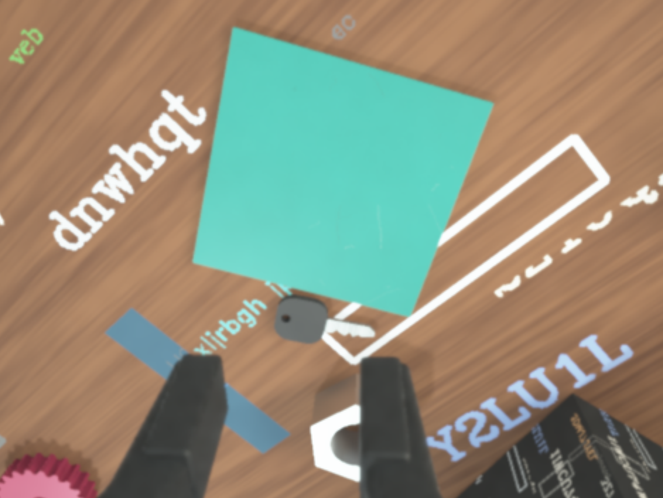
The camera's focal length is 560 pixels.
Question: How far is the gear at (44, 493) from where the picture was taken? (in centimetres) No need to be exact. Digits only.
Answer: 28

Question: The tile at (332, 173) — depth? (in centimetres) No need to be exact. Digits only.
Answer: 20

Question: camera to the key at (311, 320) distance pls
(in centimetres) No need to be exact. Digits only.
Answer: 23

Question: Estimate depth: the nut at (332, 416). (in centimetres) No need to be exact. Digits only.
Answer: 23

